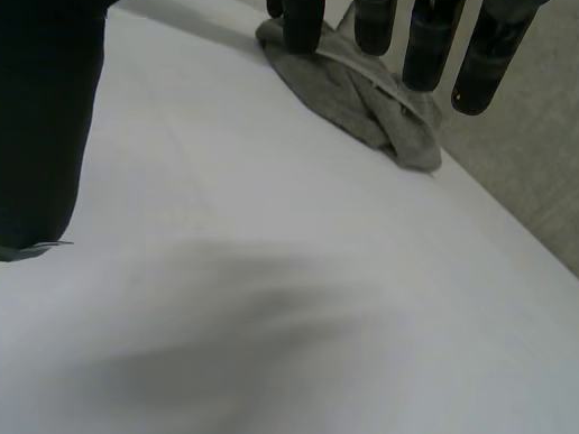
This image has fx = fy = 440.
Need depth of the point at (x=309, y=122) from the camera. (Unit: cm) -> 49.3 centimetres
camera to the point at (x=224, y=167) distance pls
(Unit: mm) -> 331 millimetres
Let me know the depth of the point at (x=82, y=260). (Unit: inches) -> 8.0 inches
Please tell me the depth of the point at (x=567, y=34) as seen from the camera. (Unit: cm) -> 62.7 centimetres
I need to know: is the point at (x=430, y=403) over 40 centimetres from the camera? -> no
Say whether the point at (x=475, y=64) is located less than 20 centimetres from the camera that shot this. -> yes
